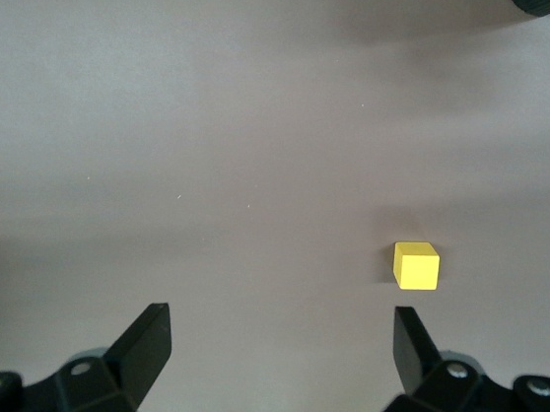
**whats the distance to the yellow block at column 417, row 259 from the gripper fingers
1) 58 cm
2) 37 cm
3) 24 cm**
2)

